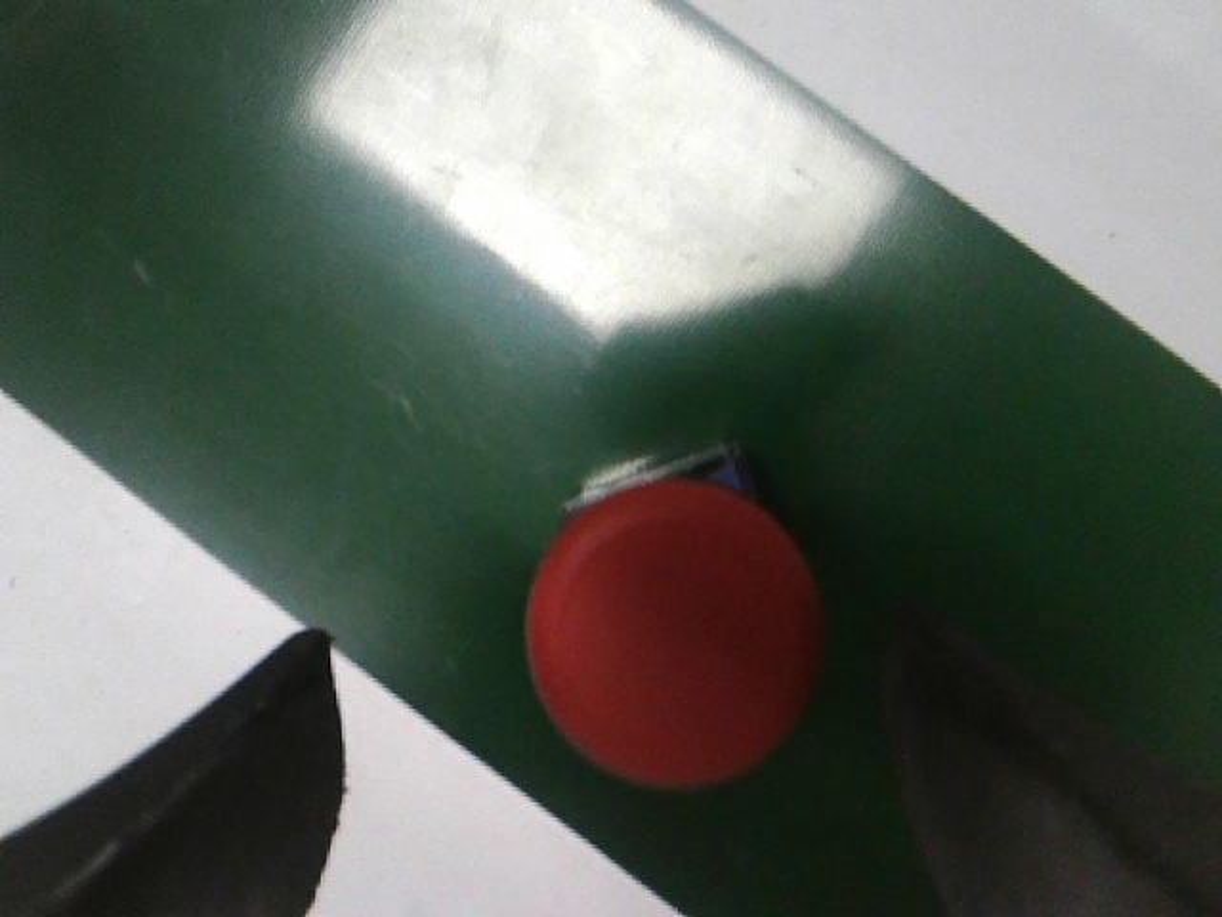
Measured across, the red button at pixel (676, 621) comes to four centimetres.
The distance between the lens and the red button at pixel (676, 621) is thirteen centimetres.
